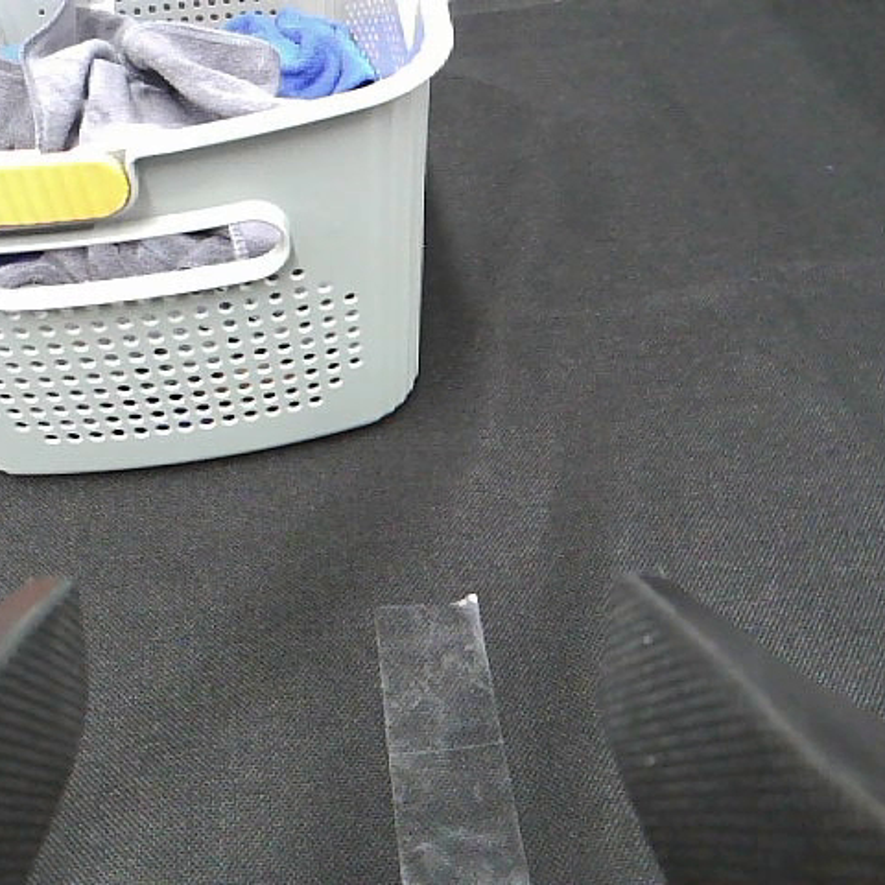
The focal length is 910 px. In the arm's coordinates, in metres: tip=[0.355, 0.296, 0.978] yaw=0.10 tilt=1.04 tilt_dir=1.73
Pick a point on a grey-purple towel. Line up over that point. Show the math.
Grey-purple towel: at (107, 83)
Where the gripper would land: below the image
Offset right in the image ≈ -0.130 m
Offset up in the image ≈ 0.370 m
Image right, in the arm's axes = (cos(yaw), sin(yaw)) = (cos(0.10), sin(0.10)) = (0.995, 0.100)
Image up, in the arm's axes = (-sin(yaw), cos(yaw)) = (-0.100, 0.995)
Move = offset right × image right + offset up × image up = -0.130 × (0.995, 0.100) + 0.370 × (-0.100, 0.995) = (-0.166, 0.355) m
New position = tip + move = (0.355, 0.296) + (-0.166, 0.355) = (0.189, 0.651) m
Distance to move = √((-0.166)² + 0.355²) = 0.392 m
Lined up already (within 0.02 m)? 0.392 ≥ 0.02, so no
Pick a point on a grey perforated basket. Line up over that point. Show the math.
Grey perforated basket: at (218, 353)
Where the gripper would land: below the image
Offset right in the image ≈ -0.063 m
Offset up in the image ≈ 0.204 m
Image right, in the arm's axes = (cos(yaw), sin(yaw)) = (cos(0.10), sin(0.10)) = (0.995, 0.100)
Image up, in the arm's axes = (-sin(yaw), cos(yaw)) = (-0.100, 0.995)
Move = offset right × image right + offset up × image up = -0.063 × (0.995, 0.100) + 0.204 × (-0.100, 0.995) = (-0.083, 0.197) m
New position = tip + move = (0.355, 0.296) + (-0.083, 0.197) = (0.272, 0.493) m
Distance to move = √((-0.083)² + 0.197²) = 0.214 m
Lined up already (within 0.02 m)? 0.214 ≥ 0.02, so no
